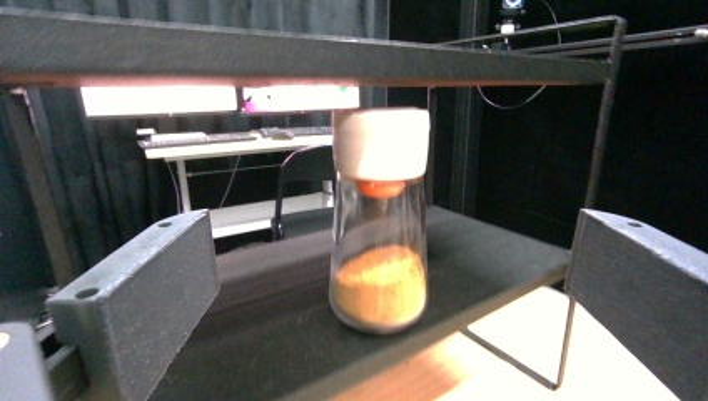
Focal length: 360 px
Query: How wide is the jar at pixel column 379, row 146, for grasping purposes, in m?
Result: 0.056 m
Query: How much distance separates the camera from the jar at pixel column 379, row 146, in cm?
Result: 20.0 cm
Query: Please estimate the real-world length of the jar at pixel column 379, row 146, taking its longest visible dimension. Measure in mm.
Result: 139 mm
